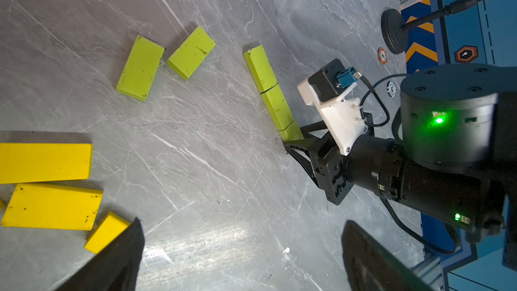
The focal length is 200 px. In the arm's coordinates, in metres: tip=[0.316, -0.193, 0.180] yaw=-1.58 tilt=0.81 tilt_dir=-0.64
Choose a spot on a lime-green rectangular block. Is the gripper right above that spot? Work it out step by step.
Lime-green rectangular block: at (290, 134)
Going straight down, the gripper lands at: (169, 185)
Gap right in the image ~ 0.172 m
Gap up in the image ~ 0.059 m
Image right, in the arm's axes = (cos(yaw), sin(yaw)) = (cos(-1.58), sin(-1.58)) = (-0.009, -1.000)
Image up, in the arm's axes = (-sin(yaw), cos(yaw)) = (1.000, -0.009)
Move = gap right * image right + gap up * image up = 0.172 * (-0.009, -1.000) + 0.059 * (1.000, -0.009) = (0.057, -0.173) m
Target = tip + move = (0.316, -0.193) + (0.057, -0.173) = (0.373, -0.366) m
Distance to move = sqrt(0.057**2 + (-0.173)**2) = 0.182 m
Lined up (within 0.02 m)? 0.182 >= 0.02, so no
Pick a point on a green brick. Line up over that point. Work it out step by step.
Green brick: at (256, 57)
Going straight down, the gripper lands at: (169, 185)
Gap right in the image ~ 0.109 m
Gap up in the image ~ 0.161 m
Image right, in the arm's axes = (cos(yaw), sin(yaw)) = (cos(-1.58), sin(-1.58)) = (-0.009, -1.000)
Image up, in the arm's axes = (-sin(yaw), cos(yaw)) = (1.000, -0.009)
Move = gap right * image right + gap up * image up = 0.109 * (-0.009, -1.000) + 0.161 * (1.000, -0.009) = (0.160, -0.110) m
Target = tip + move = (0.316, -0.193) + (0.160, -0.110) = (0.476, -0.303) m
Distance to move = sqrt(0.160**2 + (-0.110)**2) = 0.194 m
Lined up before moving (within 0.02 m)? 0.194 >= 0.02, so no
